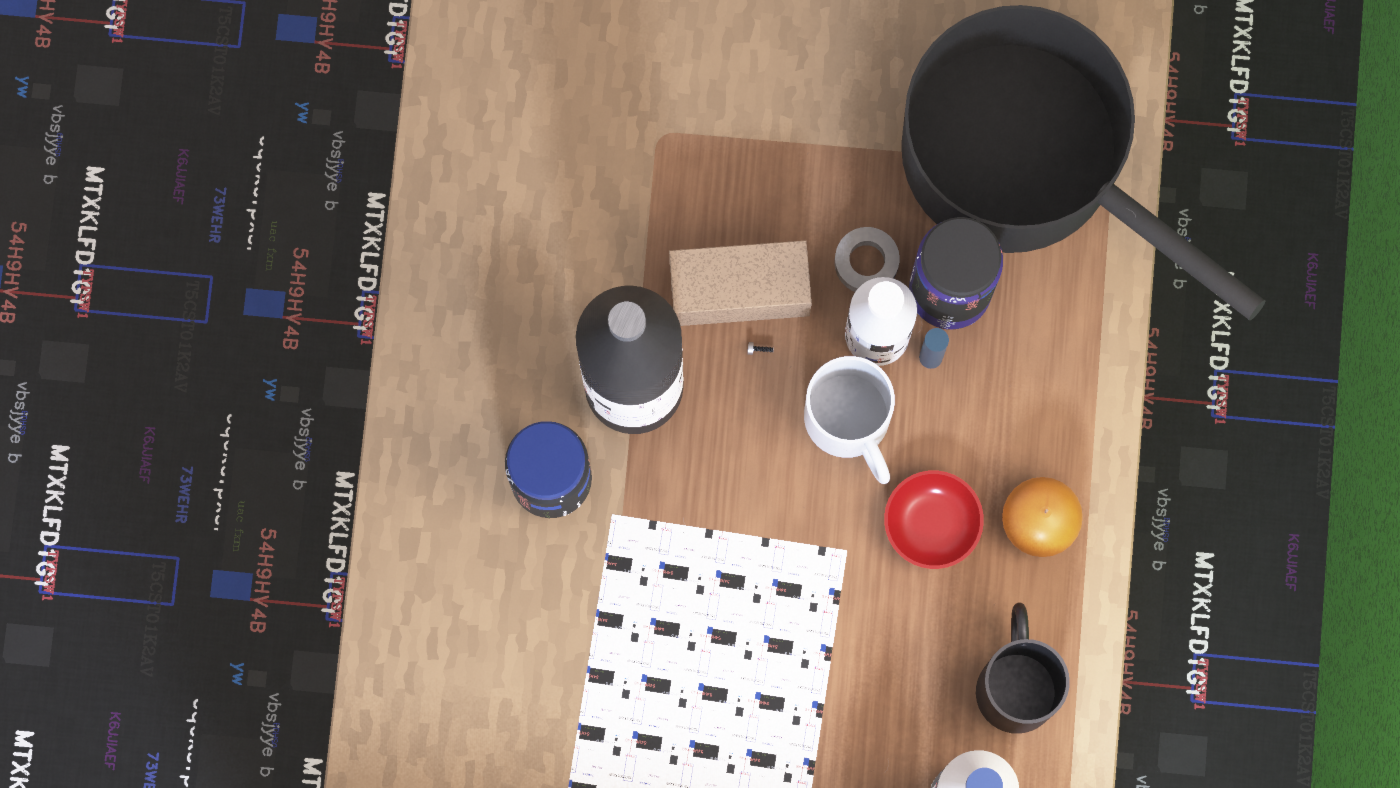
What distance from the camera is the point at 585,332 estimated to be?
3.03m

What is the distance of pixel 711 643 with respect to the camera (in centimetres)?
323.7

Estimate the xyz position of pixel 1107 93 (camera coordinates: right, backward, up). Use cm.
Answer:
(36.3, -328.3, 26.8)

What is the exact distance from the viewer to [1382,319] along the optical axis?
389.5 cm

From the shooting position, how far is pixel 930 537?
324.8cm

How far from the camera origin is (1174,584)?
13.514 ft

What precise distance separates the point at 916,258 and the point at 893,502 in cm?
22.4

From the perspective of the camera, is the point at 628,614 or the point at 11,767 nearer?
the point at 628,614

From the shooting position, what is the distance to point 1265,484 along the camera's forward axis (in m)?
4.14

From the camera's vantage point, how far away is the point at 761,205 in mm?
3303

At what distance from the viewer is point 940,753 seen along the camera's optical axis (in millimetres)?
3220

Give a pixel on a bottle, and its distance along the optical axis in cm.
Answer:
[880, 320], 314.2 cm

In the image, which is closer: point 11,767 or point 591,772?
point 591,772

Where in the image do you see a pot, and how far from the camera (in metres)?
(1033, 137), 3.309 metres

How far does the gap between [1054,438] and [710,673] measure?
0.37 meters

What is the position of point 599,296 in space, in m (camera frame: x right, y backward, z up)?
(-0.083, -3.048, 0.081)

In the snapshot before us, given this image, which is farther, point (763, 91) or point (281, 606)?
point (281, 606)

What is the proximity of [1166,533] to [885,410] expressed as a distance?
0.94 metres

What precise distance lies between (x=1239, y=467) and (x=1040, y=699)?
3.232 feet
